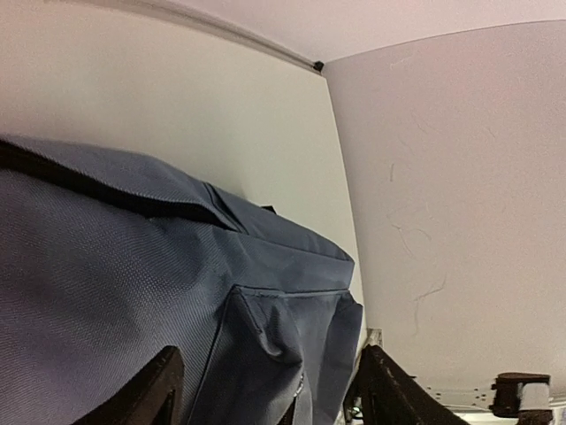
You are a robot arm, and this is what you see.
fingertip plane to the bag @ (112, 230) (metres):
0.041
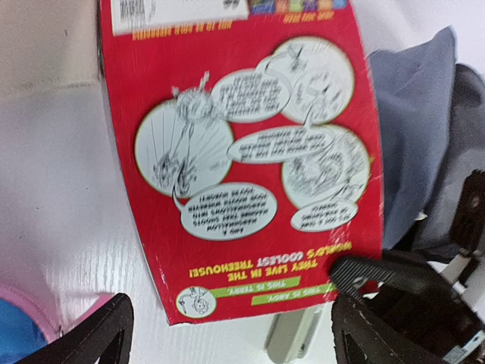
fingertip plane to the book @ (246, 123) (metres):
0.046
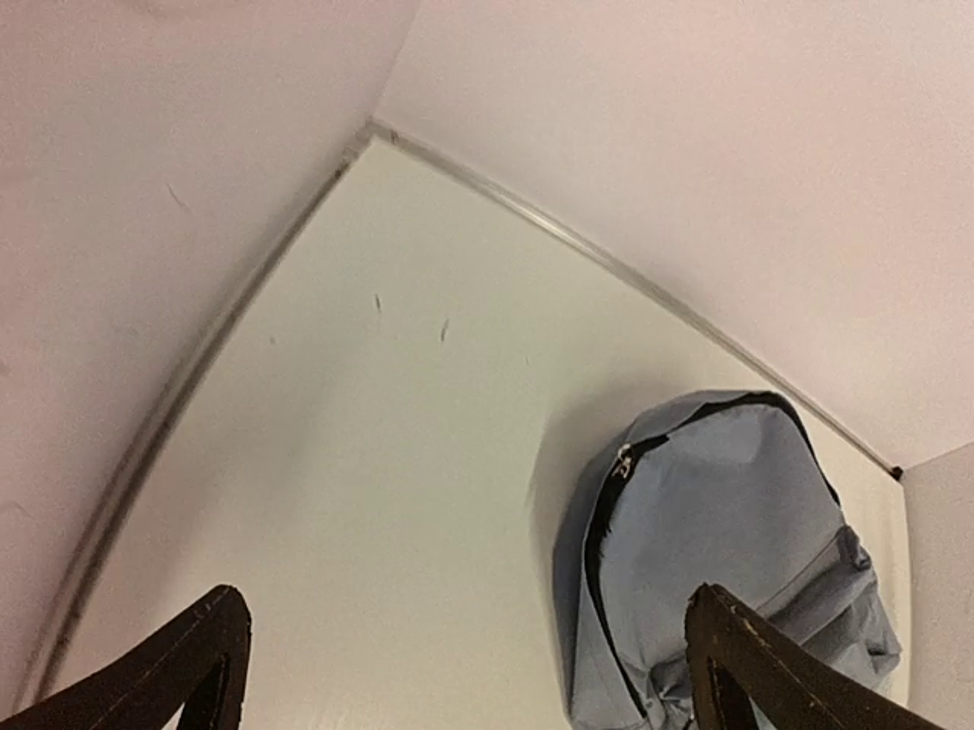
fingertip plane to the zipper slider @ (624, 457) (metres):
0.234
